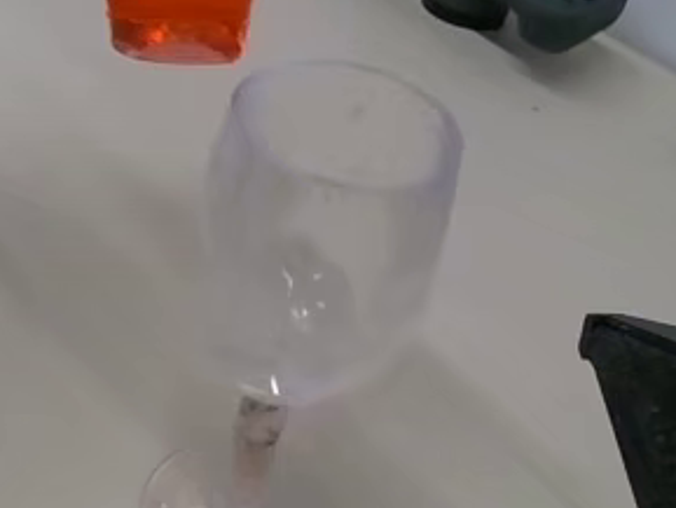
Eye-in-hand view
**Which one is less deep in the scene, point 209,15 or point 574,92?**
point 209,15

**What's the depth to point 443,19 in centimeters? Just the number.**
70.0

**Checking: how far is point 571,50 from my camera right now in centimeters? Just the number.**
71.2

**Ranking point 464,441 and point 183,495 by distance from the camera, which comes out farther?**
point 464,441

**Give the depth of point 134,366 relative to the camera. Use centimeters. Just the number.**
37.0

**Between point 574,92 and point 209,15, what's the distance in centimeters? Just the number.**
38.6

